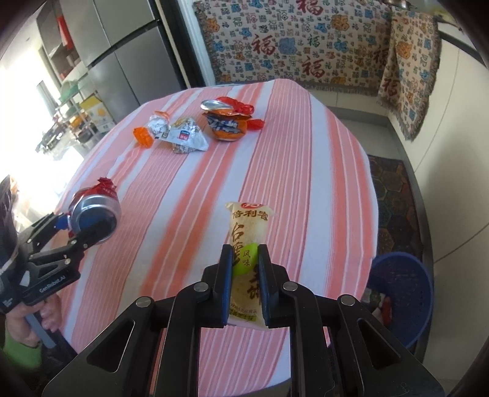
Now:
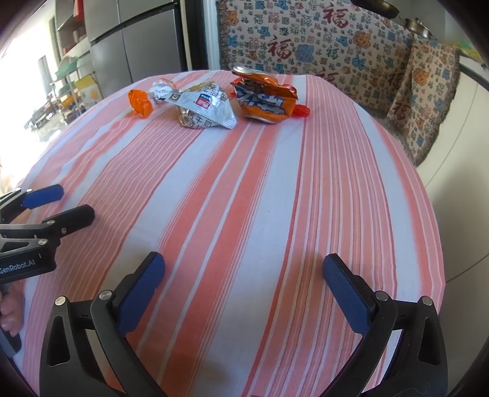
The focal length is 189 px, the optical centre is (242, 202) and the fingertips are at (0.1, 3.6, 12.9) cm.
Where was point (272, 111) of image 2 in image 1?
[233, 131]
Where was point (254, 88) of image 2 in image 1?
[217, 117]
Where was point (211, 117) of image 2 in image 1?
[190, 145]
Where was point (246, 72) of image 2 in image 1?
[208, 109]
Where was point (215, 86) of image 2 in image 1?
[190, 122]
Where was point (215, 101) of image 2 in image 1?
[191, 134]
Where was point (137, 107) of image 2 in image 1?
[141, 140]
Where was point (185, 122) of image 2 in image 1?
[176, 150]
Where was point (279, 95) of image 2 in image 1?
[234, 120]
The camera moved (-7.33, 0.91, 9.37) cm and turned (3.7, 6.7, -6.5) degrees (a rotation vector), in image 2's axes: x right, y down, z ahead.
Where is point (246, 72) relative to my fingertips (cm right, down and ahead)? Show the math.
Same point in image 1: (208, 109)
Lens distortion: too large to triangulate
Depth by eye ~ 17.2 cm
Right of the camera ~ 0.4 cm
Down from the camera ~ -14.2 cm
Offset = (right, down, depth) - fingertips = (0.4, -14.2, 17.2) - (0.1, 3.6, 12.9) = (0.3, -17.8, 4.3) cm
Between the fingers? no
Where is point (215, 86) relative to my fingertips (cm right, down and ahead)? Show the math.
Same point in image 1: (190, 122)
Lens distortion: too large to triangulate
Depth by eye ~ 18.5 cm
Right of the camera ~ -3.1 cm
Down from the camera ~ -13.1 cm
Offset = (right, down, depth) - fingertips = (-3.1, -13.1, 18.5) - (0.1, 3.6, 12.9) = (-3.2, -16.7, 5.6) cm
Between the fingers? no
